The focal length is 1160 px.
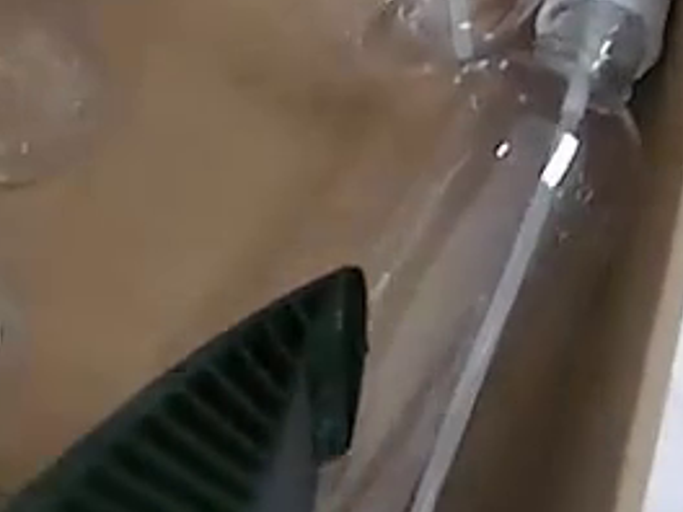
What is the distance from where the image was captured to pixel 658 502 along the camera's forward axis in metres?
0.211

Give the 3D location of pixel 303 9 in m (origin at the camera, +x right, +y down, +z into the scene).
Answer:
(-0.008, -0.049, 0.230)

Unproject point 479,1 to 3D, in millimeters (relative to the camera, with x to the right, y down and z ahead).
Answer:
(27, -49, 222)

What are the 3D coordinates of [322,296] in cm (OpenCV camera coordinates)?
(-0.2, 0.4, 11.8)

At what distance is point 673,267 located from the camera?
0.519ft

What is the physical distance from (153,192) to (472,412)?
7.2 centimetres

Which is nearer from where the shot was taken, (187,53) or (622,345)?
(622,345)

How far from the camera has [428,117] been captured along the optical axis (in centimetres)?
22.4

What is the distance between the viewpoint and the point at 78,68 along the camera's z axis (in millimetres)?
229

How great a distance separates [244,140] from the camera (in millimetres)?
226

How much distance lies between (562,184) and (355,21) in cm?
5.3

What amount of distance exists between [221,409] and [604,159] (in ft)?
0.393

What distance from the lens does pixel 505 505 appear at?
209 millimetres

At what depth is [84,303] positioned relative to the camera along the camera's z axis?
223 mm

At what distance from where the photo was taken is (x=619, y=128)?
20.4cm

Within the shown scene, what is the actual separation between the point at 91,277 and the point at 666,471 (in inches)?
4.37

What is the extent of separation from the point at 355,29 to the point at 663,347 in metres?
0.101

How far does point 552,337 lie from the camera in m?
0.213
